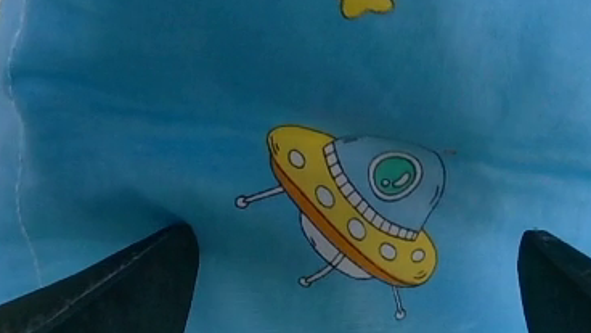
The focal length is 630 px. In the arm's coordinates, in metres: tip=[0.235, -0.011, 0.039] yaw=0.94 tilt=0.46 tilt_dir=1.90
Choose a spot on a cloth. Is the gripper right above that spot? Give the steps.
Cloth: pixel (366, 29)
Spot straight below the gripper: (341, 204)
Offset right in the picture ≈ 0.005 m
Offset up in the picture ≈ 0.047 m
Picture right, in the arm's axes = (cos(yaw), sin(yaw)) = (cos(0.94), sin(0.94)) = (0.590, 0.808)
Picture up, in the arm's axes = (-sin(yaw), cos(yaw)) = (-0.808, 0.590)
Move = offset right × picture right + offset up × picture up = 0.005 × (0.590, 0.808) + 0.047 × (-0.808, 0.590) = (-0.035, 0.032) m
Target = tip + move = (0.235, -0.011) + (-0.035, 0.032) = (0.200, 0.021) m
Length of the move = √((-0.035)² + 0.032²) = 0.047 m
Lined up (within 0.02 m)? 0.047 ≥ 0.02, so no
